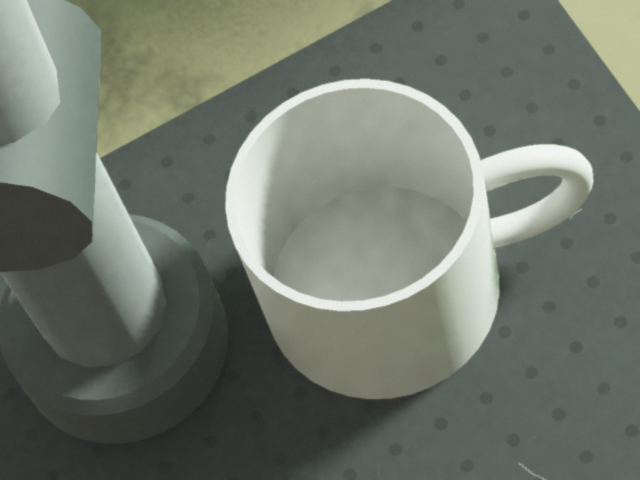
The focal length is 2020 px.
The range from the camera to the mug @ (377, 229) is 71.8 cm.
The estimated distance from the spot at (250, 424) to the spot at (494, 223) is 10.9 cm.
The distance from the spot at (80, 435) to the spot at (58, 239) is 14.4 cm.
